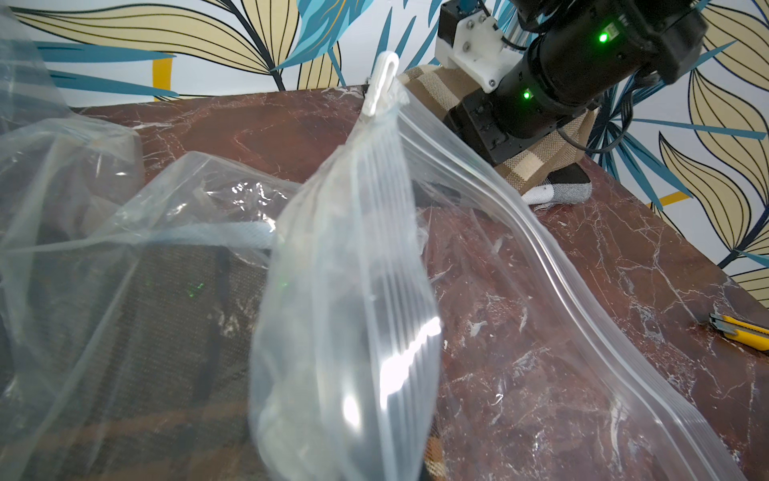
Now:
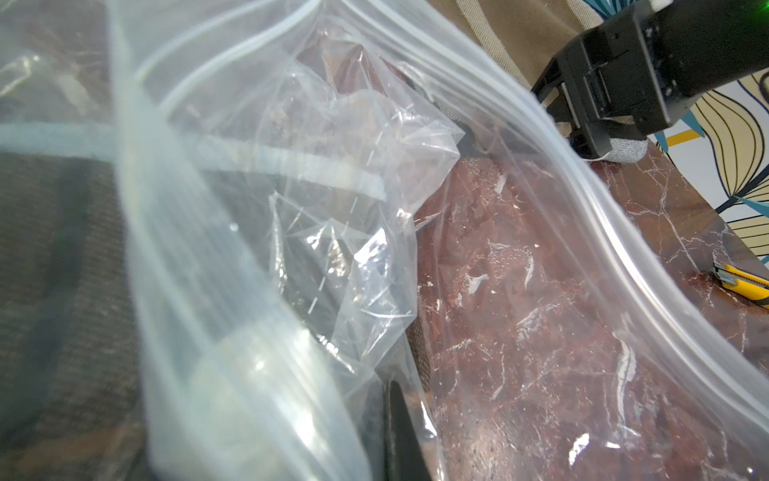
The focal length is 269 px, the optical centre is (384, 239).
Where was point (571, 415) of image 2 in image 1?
[565, 444]
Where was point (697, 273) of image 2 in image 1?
[695, 324]
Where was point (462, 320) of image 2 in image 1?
[465, 357]
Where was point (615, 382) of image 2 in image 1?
[609, 419]
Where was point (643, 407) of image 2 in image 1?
[638, 445]
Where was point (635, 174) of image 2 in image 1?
[625, 233]
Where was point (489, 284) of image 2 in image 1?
[488, 329]
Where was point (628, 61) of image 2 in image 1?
moved
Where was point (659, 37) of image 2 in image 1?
moved
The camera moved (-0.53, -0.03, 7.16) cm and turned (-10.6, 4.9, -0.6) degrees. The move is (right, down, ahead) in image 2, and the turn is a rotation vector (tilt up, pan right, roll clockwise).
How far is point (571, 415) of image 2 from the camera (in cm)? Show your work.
Same point in image 1: (565, 444)
Lens distortion: small, but non-square pixels can throw off triangulation
Depth by eye ≈ 19.7 cm
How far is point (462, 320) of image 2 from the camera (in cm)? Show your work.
Same point in image 1: (465, 357)
Lens distortion: small
With the camera's turn undone = (465, 357) rotated by (10.6, -4.9, 0.6) degrees = (436, 300)
Parallax in x = 436 - 462 = -26 px
Pixels from centre = 436 - 384 = 52 px
Depth = (focal length × move right - pixels from centre × move ahead) / parallax = (269 × (-0.53) - 52 × 7.16) / (-26) = (-142.57 - 372.32) / (-26) = -514.89 / (-26) = 19.8 cm
